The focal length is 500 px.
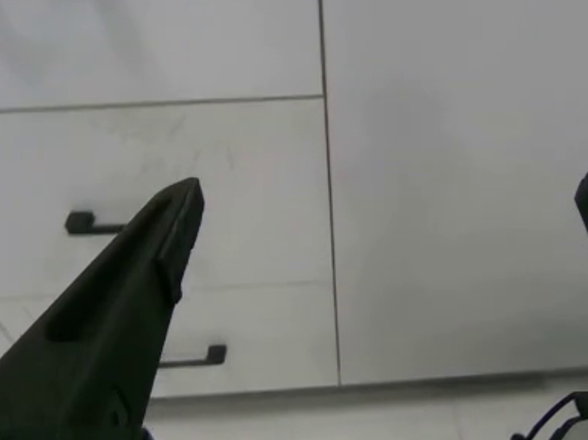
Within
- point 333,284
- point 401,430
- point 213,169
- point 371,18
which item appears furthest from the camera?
point 401,430

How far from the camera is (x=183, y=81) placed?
1.279 ft

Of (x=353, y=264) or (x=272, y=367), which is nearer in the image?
(x=353, y=264)

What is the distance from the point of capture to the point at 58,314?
0.292 feet

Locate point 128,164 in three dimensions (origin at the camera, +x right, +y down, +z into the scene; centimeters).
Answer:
(-13.9, -4.7, 44.2)

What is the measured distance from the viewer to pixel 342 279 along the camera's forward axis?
1.750 ft

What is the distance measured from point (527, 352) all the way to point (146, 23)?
58.7cm

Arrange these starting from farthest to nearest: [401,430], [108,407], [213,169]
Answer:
[401,430] → [213,169] → [108,407]

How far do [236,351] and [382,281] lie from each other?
20.9cm

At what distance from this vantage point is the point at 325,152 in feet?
1.40

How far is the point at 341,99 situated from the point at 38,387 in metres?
0.35

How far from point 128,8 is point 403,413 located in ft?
2.12

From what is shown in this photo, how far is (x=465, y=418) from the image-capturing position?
0.72 metres

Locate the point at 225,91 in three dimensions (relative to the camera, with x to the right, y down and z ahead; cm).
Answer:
(-5.2, -10.0, 39.4)

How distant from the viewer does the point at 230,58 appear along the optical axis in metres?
0.38

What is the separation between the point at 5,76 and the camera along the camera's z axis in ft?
1.30

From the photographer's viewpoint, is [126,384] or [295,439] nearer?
[126,384]

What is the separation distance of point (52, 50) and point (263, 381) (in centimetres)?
46.0

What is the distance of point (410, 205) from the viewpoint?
1.522 ft

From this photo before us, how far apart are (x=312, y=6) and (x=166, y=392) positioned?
0.54 meters

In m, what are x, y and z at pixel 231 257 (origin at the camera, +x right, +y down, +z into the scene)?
(-0.061, 0.038, 0.513)

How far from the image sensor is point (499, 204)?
0.46 m

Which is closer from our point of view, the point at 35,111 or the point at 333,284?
the point at 35,111
